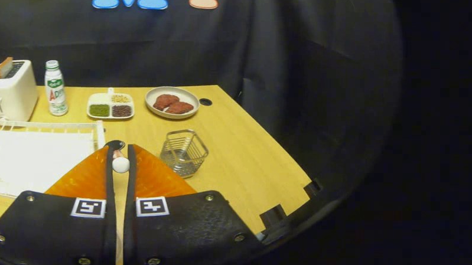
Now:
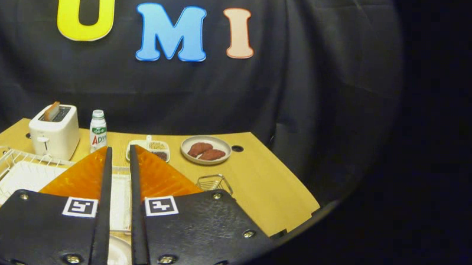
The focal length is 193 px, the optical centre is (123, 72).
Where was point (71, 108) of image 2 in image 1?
[25, 62]
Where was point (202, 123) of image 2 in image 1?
[166, 72]
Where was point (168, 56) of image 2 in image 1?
[127, 3]
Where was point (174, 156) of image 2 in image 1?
[139, 109]
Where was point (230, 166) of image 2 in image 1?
[200, 121]
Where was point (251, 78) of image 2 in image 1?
[215, 29]
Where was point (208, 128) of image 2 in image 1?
[172, 79]
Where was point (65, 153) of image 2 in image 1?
[22, 112]
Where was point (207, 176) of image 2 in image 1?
[177, 132]
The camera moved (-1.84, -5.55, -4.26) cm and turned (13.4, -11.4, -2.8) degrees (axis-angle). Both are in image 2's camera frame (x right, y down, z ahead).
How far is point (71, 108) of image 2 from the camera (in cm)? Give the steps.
Match in image 1: (25, 62)
Lens distortion: too large to triangulate
Depth by eye ≈ 66.4 cm
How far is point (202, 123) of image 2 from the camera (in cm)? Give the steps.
Match in image 1: (166, 72)
Lens distortion: too large to triangulate
Depth by eye ≈ 91.7 cm
